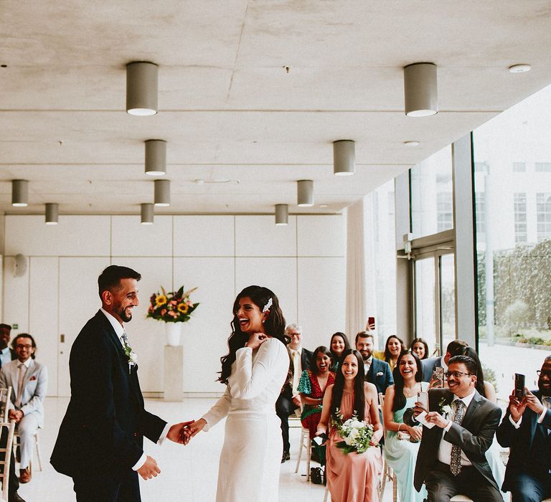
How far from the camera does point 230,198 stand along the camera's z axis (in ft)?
37.0

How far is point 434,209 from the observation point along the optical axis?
9.90 m

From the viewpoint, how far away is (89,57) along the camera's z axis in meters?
4.60

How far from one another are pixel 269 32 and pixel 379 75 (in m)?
1.17

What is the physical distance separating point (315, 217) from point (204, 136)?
6.61m

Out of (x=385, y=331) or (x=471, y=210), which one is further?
(x=385, y=331)

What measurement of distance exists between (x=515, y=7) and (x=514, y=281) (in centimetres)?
441

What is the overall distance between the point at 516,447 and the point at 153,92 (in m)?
3.48

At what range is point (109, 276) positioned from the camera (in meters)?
3.36

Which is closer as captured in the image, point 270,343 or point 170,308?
point 270,343

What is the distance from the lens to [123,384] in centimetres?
326

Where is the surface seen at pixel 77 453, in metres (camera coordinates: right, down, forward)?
(-0.93, 0.96, 3.15)

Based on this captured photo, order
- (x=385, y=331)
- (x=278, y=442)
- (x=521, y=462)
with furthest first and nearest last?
1. (x=385, y=331)
2. (x=521, y=462)
3. (x=278, y=442)

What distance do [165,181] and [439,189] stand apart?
12.8 ft

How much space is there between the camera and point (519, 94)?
5516mm

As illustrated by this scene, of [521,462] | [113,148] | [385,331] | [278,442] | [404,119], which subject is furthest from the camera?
[385,331]

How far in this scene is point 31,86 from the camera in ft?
17.2

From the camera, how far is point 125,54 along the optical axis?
4531mm

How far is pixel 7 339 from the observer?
339 inches

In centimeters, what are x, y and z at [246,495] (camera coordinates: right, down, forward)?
(-16, 132, 361)

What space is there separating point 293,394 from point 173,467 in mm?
1780

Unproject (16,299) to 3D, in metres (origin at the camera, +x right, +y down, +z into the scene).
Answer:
(-5.02, 0.94, 12.91)

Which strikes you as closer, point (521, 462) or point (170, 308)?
point (521, 462)
